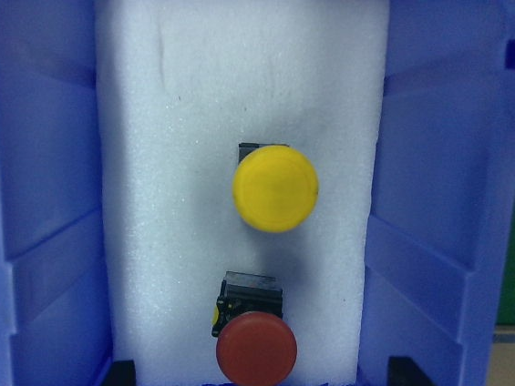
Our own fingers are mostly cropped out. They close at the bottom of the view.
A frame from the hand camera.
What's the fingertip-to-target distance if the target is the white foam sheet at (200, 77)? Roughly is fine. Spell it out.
sixteen centimetres
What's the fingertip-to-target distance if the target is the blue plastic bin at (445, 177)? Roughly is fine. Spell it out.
twelve centimetres
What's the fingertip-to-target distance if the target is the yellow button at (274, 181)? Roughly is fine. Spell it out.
seven centimetres
